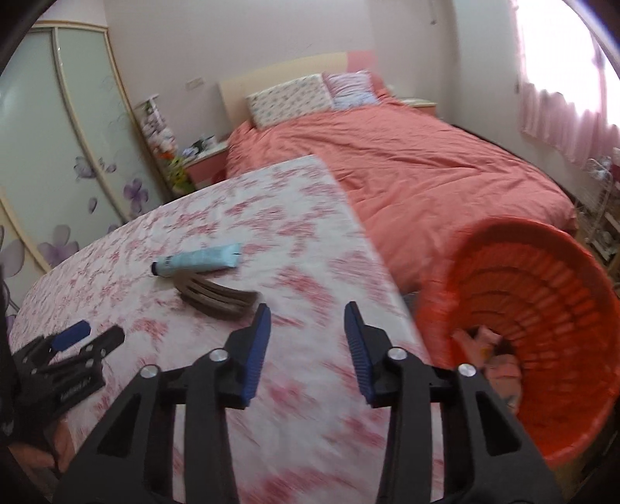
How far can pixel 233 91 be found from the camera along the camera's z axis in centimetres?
163.4

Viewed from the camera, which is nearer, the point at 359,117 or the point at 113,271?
the point at 113,271

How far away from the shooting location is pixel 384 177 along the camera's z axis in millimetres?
798

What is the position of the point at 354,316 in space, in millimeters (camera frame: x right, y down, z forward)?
(21, 29, 105)

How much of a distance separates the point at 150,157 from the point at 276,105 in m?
1.337

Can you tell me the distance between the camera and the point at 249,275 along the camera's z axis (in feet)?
0.728

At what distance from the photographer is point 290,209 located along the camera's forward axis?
289 mm

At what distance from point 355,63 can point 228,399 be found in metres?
2.449

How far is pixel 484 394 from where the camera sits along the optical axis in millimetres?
52

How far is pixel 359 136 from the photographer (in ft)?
3.915

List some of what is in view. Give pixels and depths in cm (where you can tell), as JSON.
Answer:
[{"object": "orange basket", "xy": [543, 310]}, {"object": "wire rack", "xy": [601, 207]}, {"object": "pale blue tube", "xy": [197, 260], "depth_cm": 23.4}, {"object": "coral cover", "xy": [426, 162], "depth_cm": 84.6}, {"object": "floral-clothed table", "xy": [310, 247], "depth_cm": 23.2}]

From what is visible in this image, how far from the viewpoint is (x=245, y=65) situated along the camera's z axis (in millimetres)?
1562

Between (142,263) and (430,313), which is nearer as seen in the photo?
(430,313)

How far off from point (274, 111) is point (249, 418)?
198.8 centimetres

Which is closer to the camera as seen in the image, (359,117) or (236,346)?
(236,346)

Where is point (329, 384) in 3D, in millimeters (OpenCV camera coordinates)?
(14, 84, 136)

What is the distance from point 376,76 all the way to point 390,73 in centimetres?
25.6

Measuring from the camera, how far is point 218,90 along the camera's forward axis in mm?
1651
